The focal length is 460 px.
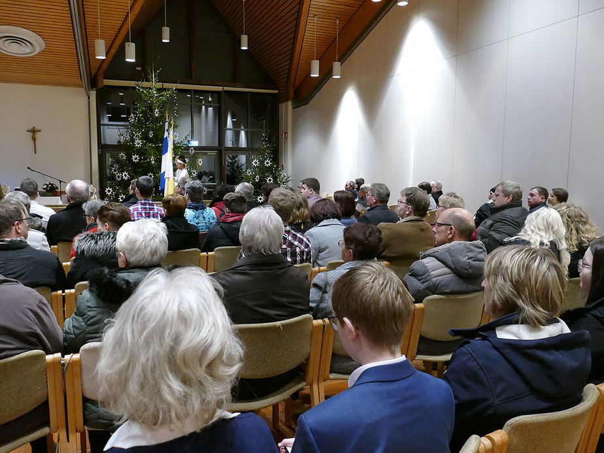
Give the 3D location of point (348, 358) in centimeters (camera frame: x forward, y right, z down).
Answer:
(270, 27, 77)

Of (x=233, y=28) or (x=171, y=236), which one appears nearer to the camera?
(x=171, y=236)

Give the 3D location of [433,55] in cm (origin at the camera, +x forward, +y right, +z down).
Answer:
(928, 263, -342)

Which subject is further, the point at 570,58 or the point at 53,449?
the point at 570,58

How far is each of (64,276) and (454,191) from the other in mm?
7266

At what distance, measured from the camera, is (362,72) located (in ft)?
38.5

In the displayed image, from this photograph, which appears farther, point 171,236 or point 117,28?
point 117,28

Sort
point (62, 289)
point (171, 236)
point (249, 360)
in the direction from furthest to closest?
point (171, 236), point (62, 289), point (249, 360)

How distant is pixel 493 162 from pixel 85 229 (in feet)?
20.7

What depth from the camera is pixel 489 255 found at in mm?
1837

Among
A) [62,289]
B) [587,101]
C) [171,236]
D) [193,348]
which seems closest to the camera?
[193,348]

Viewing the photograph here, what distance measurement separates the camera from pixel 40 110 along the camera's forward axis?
12.2 meters

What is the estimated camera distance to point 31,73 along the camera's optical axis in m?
11.3

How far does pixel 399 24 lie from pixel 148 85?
284 inches

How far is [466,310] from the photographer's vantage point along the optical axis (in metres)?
2.82

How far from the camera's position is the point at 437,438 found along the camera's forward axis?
1.24 meters

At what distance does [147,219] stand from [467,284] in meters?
1.94

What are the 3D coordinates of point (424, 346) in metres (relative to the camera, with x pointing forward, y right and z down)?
(2.95, 0.78, 0.76)

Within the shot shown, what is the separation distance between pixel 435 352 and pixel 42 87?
1280 centimetres

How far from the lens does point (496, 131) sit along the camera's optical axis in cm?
775

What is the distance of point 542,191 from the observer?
20.0 ft

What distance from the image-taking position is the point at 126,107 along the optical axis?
1343cm

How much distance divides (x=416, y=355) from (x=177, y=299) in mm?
2223
